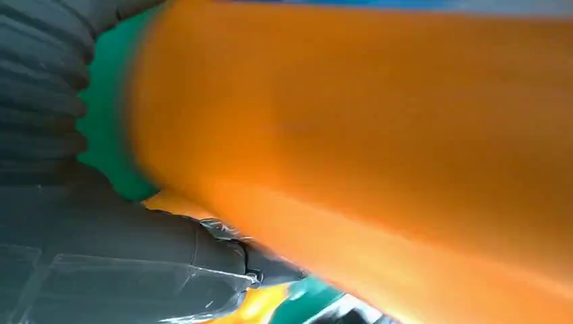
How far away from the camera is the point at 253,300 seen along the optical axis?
0.392m

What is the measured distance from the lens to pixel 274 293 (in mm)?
406
